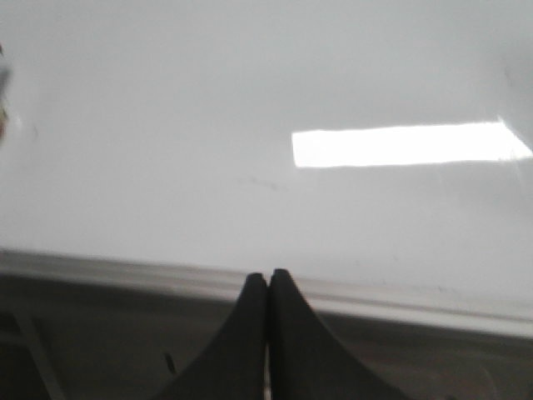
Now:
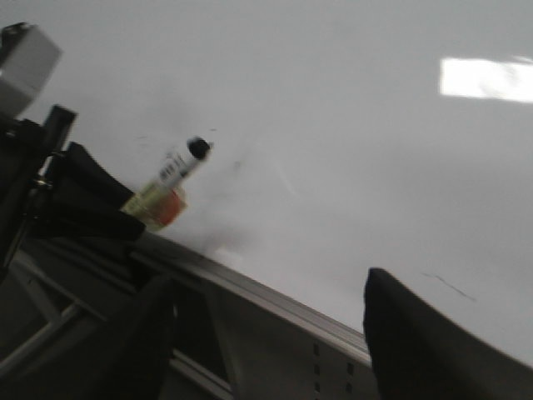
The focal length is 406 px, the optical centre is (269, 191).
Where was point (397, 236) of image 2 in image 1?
[214, 152]
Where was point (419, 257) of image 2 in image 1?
[236, 165]
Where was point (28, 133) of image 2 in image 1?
moved
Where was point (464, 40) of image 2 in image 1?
out of view
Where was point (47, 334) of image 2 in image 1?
out of view
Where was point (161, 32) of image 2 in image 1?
out of view
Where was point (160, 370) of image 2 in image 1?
on the gripper
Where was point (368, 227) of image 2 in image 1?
[185, 152]
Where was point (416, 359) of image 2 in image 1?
on the gripper
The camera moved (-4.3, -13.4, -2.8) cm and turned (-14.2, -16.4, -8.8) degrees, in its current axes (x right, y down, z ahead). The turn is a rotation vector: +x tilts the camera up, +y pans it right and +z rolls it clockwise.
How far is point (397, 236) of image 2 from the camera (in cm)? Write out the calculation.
In image 1: (214, 152)
Lens distortion: small
Corrected for the turn = (214, 152) rotated by (14.2, 16.4, 8.8) degrees = (347, 46)
Disparity in y = 46 - 236 = -190 px
Pixels from centre = 46 - 191 = -145 px
Depth = (focal length * move down - pixels from centre * move ahead) / disparity = (406 * (-13.4) - (-145) * (-2.8)) / (-190) = (-5440.4 - 406) / (-190) = -5846.4 / (-190) = 30.8 cm
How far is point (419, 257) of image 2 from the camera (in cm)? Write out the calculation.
In image 1: (236, 165)
Lens distortion: small
Corrected for the turn = (236, 165) rotated by (14.2, 16.4, 8.8) degrees = (368, 62)
Disparity in y = 62 - 257 = -195 px
Pixels from centre = 62 - 191 = -129 px
Depth = (focal length * move down - pixels from centre * move ahead) / disparity = (406 * (-13.4) - (-129) * (-2.8)) / (-195) = (-5440.4 - 361.2) / (-195) = -5801.6 / (-195) = 29.8 cm
